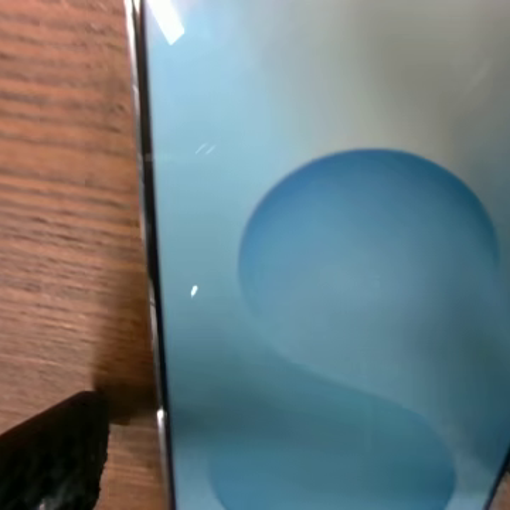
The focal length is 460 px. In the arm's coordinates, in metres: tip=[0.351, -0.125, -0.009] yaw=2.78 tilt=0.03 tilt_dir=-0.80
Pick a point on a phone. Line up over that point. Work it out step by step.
Phone: pixel (394, 143)
Spot straight below the gripper: (307, 418)
Offset right in the picture ≈ 0.011 m
Offset up in the picture ≈ 0.058 m
Picture right, in the arm's axes = (cos(yaw), sin(yaw)) = (cos(2.78), sin(2.78)) = (-0.935, 0.354)
Picture up, in the arm's axes = (-sin(yaw), cos(yaw)) = (-0.354, -0.935)
Move = offset right × picture right + offset up × picture up = 0.011 × (-0.935, 0.354) + 0.058 × (-0.354, -0.935) = (-0.031, -0.050) m
Goal = tip + move = (0.351, -0.125) + (-0.031, -0.050) = (0.320, -0.175) m
Distance to move = √((-0.031)² + (-0.050)²) = 0.059 m
Lined up to begin with (within 0.02 m)? 0.059 ≥ 0.02, so no
